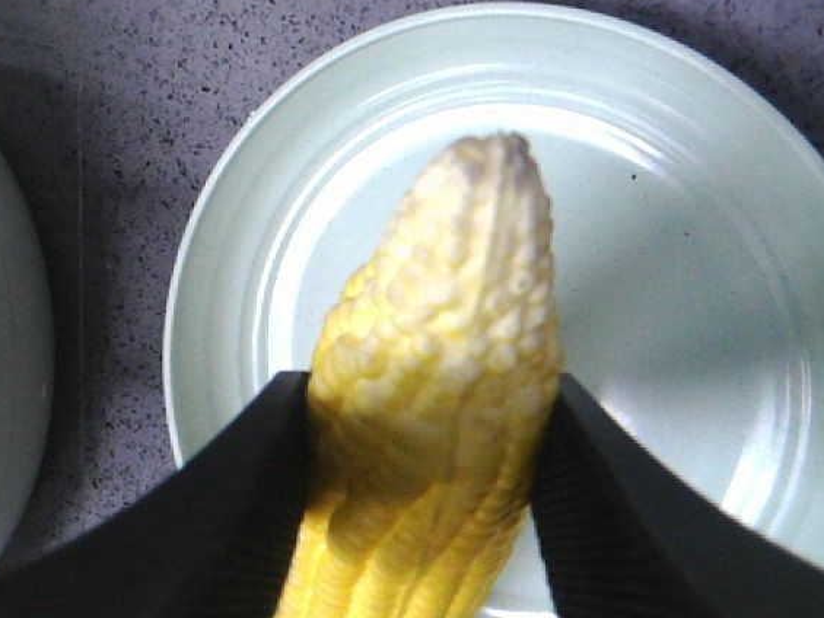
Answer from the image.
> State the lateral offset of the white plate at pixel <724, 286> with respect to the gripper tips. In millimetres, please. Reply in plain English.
Should be 73 mm to the right.
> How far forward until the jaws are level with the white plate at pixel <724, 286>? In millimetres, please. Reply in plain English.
Around 61 mm to go.
